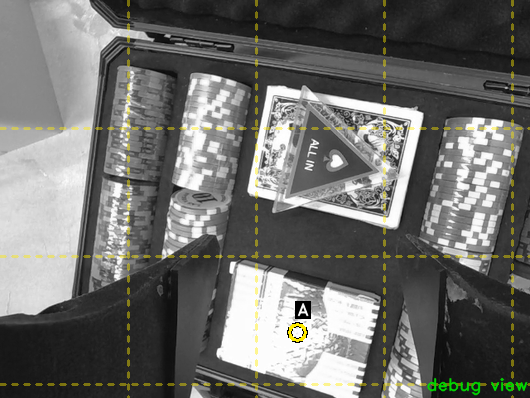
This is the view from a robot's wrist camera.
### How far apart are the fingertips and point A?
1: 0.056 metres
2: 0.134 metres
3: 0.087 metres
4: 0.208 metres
3

